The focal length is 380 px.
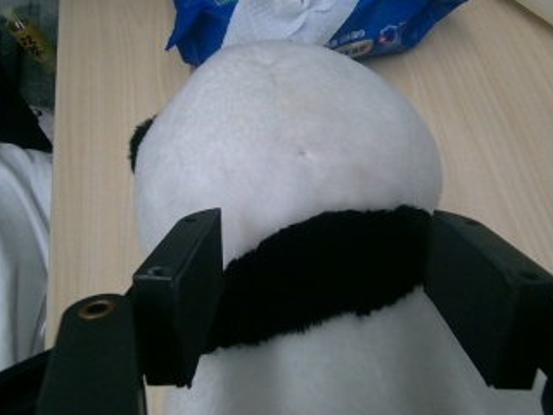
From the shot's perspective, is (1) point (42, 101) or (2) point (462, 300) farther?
(1) point (42, 101)

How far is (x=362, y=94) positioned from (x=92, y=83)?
233 millimetres

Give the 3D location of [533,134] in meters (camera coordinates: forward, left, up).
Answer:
(0.247, -0.173, 0.050)

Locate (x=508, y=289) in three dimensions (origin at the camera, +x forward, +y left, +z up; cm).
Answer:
(6.6, -4.2, -1.5)

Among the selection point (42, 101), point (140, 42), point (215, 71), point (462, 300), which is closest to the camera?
point (462, 300)

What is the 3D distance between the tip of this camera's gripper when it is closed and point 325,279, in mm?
15

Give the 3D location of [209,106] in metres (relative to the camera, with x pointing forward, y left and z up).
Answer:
(0.139, 0.024, 0.037)

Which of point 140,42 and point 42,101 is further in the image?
point 42,101

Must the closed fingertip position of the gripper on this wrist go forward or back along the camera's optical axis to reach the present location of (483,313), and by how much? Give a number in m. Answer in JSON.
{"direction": "back", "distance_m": 0.038}

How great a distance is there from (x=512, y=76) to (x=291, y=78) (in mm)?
212

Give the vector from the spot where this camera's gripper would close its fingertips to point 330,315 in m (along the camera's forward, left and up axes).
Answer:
(-0.003, -0.003, -0.025)

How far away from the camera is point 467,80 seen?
0.874 ft

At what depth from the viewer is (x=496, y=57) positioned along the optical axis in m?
0.271

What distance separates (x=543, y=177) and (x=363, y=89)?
0.168 m

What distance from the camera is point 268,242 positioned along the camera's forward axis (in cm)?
11.3

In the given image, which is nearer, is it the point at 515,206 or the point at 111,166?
the point at 515,206

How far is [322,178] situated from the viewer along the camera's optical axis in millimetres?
118

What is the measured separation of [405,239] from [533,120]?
216 mm

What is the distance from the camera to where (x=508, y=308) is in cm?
6.7

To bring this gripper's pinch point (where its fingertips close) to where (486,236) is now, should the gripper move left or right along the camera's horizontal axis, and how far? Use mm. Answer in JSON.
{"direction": "right", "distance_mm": 34}

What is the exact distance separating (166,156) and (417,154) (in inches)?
3.47

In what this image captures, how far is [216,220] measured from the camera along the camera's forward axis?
0.092 metres

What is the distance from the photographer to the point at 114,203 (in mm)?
251

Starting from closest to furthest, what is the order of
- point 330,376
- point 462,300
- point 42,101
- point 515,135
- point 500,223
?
point 462,300, point 330,376, point 500,223, point 515,135, point 42,101

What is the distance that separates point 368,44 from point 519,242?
0.158 metres

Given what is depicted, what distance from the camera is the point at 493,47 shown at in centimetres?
27.5

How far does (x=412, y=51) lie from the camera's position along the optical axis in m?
0.279
